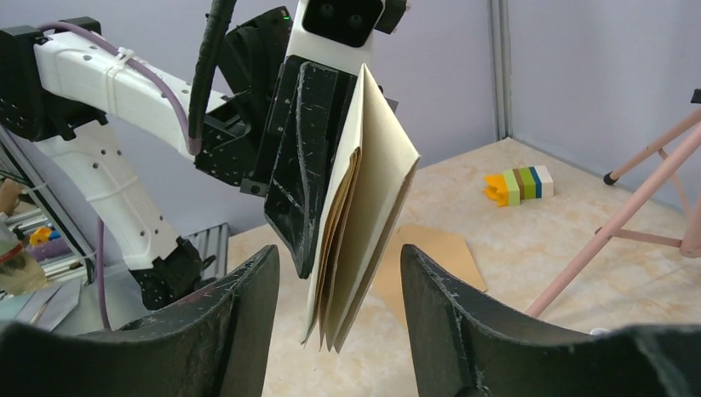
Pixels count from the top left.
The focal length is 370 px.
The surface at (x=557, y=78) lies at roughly 73 centimetres from the camera.
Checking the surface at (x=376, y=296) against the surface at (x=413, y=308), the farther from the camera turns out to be the surface at (x=376, y=296).
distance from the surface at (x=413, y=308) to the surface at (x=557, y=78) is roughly 78 centimetres
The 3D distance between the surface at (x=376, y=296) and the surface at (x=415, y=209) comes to 24 centimetres.
